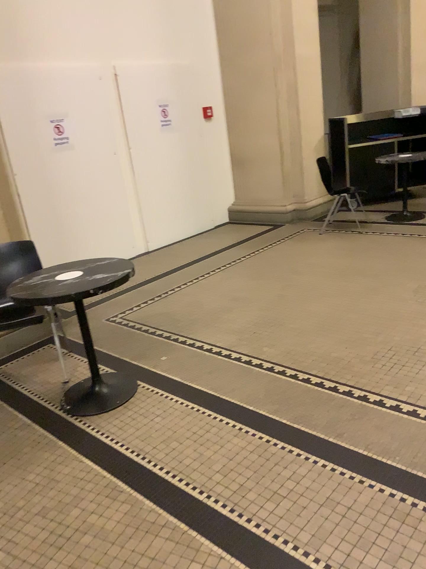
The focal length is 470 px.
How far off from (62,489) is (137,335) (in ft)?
4.88

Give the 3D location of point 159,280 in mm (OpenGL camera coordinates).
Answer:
(-502, -17, -4523)

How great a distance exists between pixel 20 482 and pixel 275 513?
3.70ft

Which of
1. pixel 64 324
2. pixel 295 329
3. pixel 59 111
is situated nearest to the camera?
pixel 295 329

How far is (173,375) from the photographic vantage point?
279 cm

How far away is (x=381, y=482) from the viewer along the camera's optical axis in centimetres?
179

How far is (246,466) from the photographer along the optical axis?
6.46 ft

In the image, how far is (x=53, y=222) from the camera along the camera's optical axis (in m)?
4.78

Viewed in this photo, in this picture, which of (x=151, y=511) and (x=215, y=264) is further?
(x=215, y=264)

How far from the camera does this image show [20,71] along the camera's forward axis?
4.41 m

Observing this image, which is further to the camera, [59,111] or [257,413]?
[59,111]

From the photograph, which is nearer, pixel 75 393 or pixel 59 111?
pixel 75 393

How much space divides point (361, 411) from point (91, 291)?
1414mm

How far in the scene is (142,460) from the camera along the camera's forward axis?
2.10 meters

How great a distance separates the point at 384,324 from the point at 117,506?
197 cm

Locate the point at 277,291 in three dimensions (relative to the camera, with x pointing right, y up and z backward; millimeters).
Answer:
(536, -106, -3863)

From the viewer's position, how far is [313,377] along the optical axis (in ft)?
8.42

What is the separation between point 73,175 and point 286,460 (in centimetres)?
388

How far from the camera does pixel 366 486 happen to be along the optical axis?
178cm

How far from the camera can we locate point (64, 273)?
2.58 meters

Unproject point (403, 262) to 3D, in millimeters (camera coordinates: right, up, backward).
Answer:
(1668, 139, -4094)

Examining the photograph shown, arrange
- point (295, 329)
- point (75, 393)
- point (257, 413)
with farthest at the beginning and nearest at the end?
1. point (295, 329)
2. point (75, 393)
3. point (257, 413)

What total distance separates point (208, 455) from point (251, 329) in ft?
4.23
